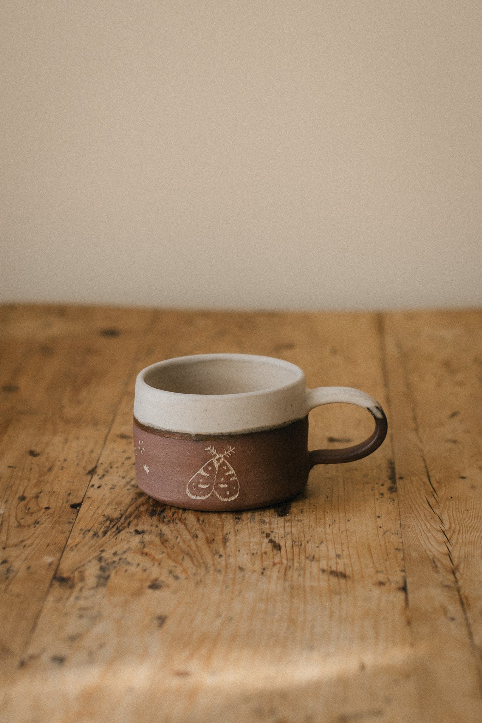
real-world larger the ceramic mug/the mug rim ... The ceramic mug.
the mug handle breadth ... 1.5 in.
